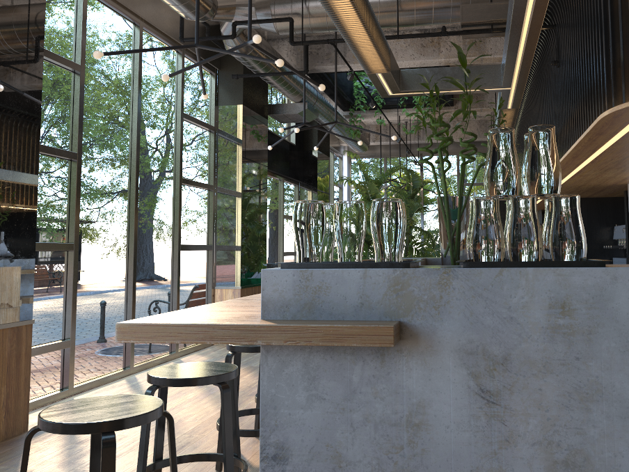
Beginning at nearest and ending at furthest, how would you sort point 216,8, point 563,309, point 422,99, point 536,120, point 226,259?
point 563,309, point 216,8, point 536,120, point 226,259, point 422,99

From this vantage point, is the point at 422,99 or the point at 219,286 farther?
the point at 422,99

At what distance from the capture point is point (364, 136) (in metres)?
14.6

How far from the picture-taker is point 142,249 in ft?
23.0

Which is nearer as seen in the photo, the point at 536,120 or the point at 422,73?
the point at 422,73

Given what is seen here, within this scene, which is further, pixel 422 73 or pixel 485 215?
pixel 422 73

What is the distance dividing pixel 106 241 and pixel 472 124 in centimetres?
1079

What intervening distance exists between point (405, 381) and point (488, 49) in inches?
301

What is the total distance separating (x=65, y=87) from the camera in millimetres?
5733

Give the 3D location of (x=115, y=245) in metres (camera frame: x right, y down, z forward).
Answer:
(-1.99, 0.09, 6.52)

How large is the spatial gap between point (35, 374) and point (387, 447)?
4.45m

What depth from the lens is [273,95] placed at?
1100cm

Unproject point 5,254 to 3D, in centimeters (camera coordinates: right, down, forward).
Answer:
(-209, 12, 449)

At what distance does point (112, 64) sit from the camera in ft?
21.0

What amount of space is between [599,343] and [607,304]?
0.11m

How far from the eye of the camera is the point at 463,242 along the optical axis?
141 inches

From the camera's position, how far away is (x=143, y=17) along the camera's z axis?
6.78 meters

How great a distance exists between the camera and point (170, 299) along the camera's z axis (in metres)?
7.60

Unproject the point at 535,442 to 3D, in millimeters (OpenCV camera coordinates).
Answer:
(609, 568, 1688)

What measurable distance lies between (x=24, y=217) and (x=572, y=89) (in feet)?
14.0

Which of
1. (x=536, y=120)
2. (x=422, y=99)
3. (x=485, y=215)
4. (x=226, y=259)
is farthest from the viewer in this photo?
(x=422, y=99)

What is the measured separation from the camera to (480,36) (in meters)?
5.83

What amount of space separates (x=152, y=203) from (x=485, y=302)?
19.5 feet
